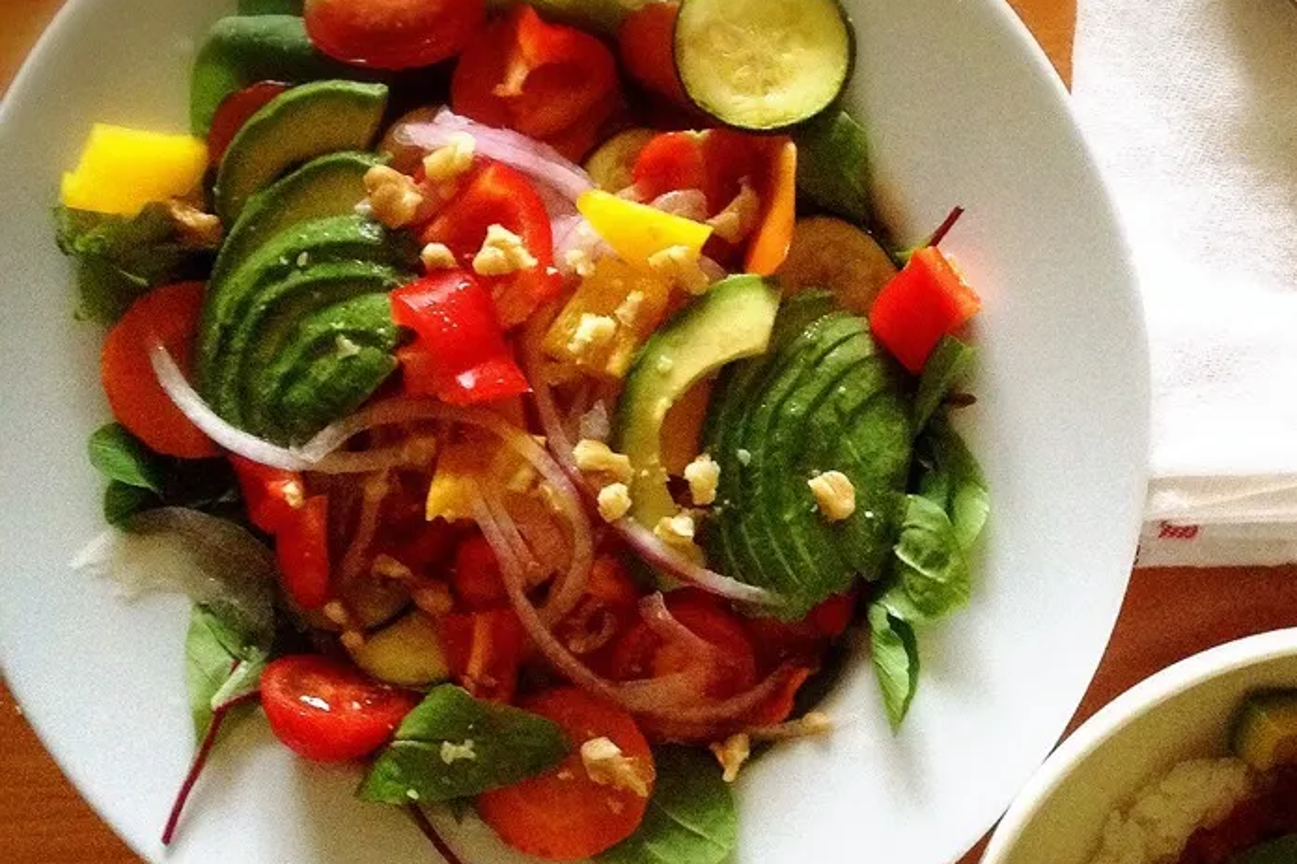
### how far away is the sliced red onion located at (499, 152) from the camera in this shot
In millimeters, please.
It's 532 mm away.

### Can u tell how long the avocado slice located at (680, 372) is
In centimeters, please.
Best guess, 5 cm.

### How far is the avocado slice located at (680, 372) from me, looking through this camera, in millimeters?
I'd estimate 523 mm.

